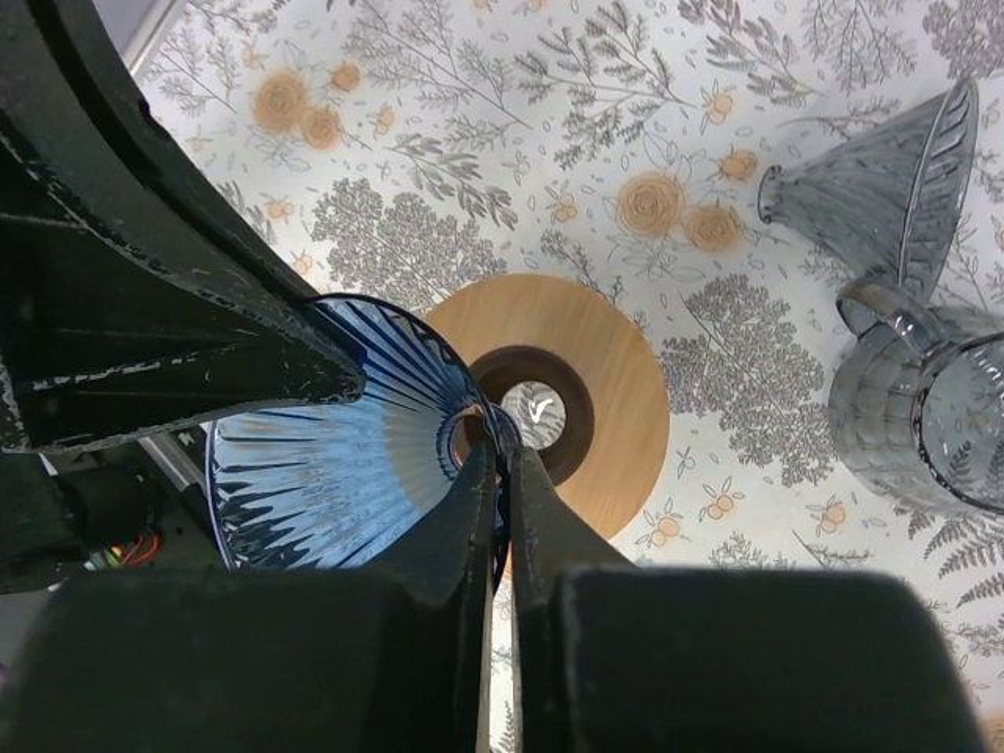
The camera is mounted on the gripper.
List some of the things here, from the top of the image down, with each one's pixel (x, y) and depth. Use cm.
clear glass mug: [916, 407]; 26.1 cm
round wooden stand: [606, 461]; 24.3 cm

